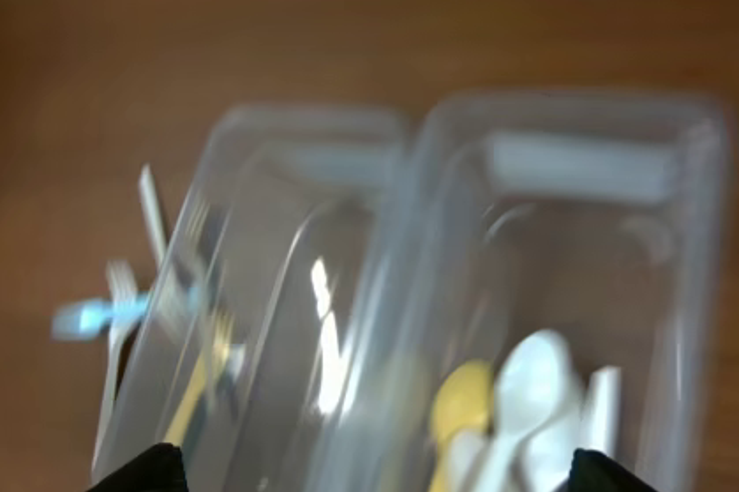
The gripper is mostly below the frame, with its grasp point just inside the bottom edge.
Input: Lateral offset, tool tip to the yellow spoon located at (461,406) in centimeters?
Output: right: 4.6
Input: The white fork located at (120,275), the white spoon located at (531,383): which is nearer to the fingertips?
Output: white spoon
